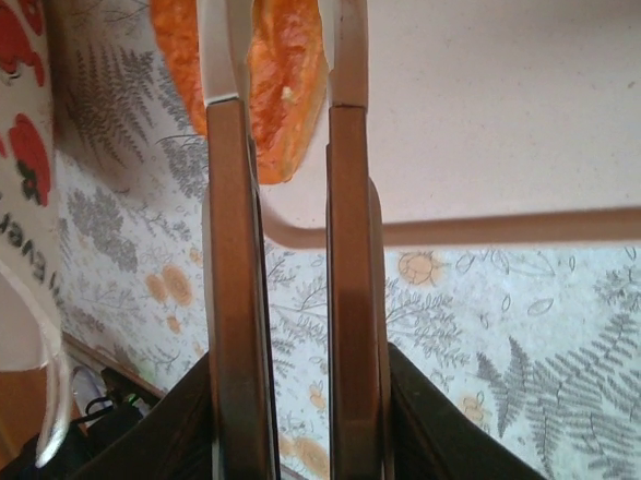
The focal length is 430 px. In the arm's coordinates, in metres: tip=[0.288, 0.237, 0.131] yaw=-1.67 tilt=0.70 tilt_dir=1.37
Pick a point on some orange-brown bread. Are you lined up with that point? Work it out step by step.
Orange-brown bread: at (285, 57)
Going straight down, the gripper lands at: (478, 213)
Offset right in the image ≈ -0.079 m
Offset up in the image ≈ 0.061 m
Image right, in the arm's axes = (cos(yaw), sin(yaw)) = (cos(-1.67), sin(-1.67)) = (-0.099, -0.995)
Image up, in the arm's axes = (-sin(yaw), cos(yaw)) = (0.995, -0.099)
Move = offset right * image right + offset up * image up = -0.079 * (-0.099, -0.995) + 0.061 * (0.995, -0.099) = (0.069, 0.073) m
Goal = tip + move = (0.288, 0.237) + (0.069, 0.073) = (0.357, 0.310) m
Distance to move = sqrt(0.069^2 + 0.073^2) = 0.100 m
Lined up (within 0.02 m)? 0.100 >= 0.02, so no
